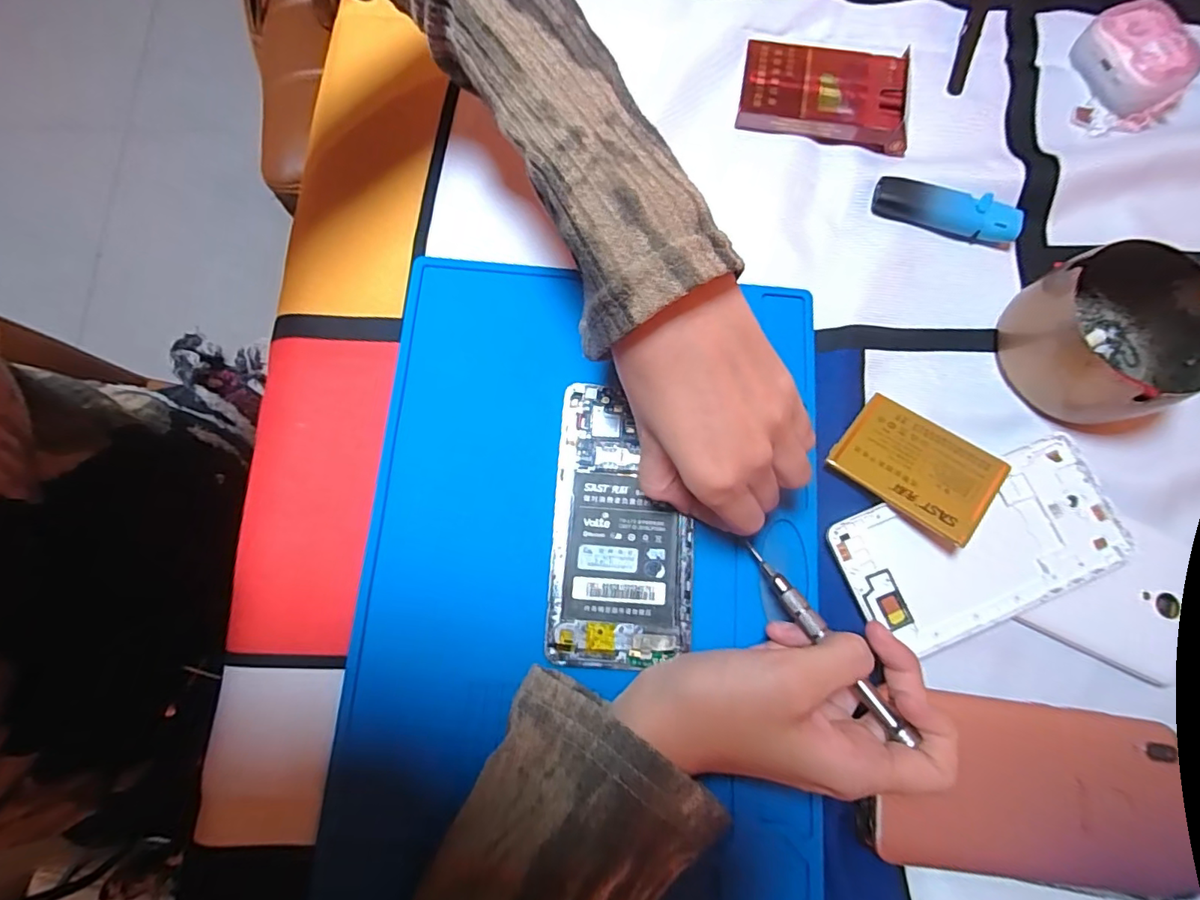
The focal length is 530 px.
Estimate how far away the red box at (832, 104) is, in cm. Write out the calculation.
Edges: (741, 90), (906, 106)
Actual size ≈ 10.3 cm
Size in pixels = √((906 − 741)² + (106 − 90)²) = 166 px
Depth = focal length × actual size ÷ size in pixels = 530 × 10.3 ÷ 166 = 32.9 cm
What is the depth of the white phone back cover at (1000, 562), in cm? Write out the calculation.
Edges: (858, 605), (1102, 493)
Actual size ≈ 13.7 cm
Size in pixels = √((1102 − 858)² + (605 − 493)²) = 268 px
Depth = focal length × actual size ÷ size in pixels = 530 × 13.7 ÷ 268 = 27.1 cm
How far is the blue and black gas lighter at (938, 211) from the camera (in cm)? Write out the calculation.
Edges: (872, 195), (1023, 227)
Actual size ≈ 9.2 cm
Size in pixels = √((1023 − 872)² + (227 − 195)²) = 154 px
Depth = focal length × actual size ÷ size in pixels = 530 × 9.2 ÷ 154 = 31.7 cm
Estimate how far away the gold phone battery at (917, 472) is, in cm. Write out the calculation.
Edges: (854, 420), (986, 512)
Actual size ≈ 8.3 cm
Size in pixels = √((986 − 854)² + (512 − 420)²) = 161 px
Depth = focal length × actual size ÷ size in pixels = 530 × 8.3 ÷ 161 = 27.3 cm
